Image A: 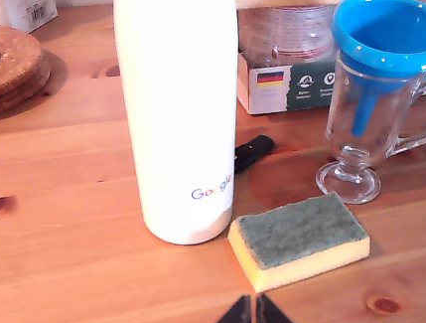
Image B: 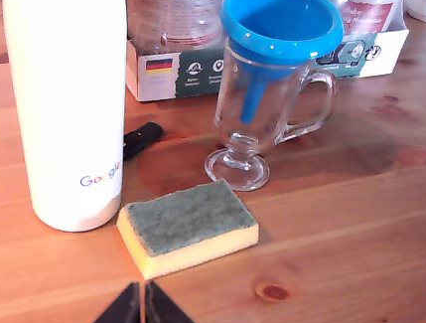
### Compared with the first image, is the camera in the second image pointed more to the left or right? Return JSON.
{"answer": "right"}

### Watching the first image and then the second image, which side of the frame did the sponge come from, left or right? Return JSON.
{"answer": "right"}

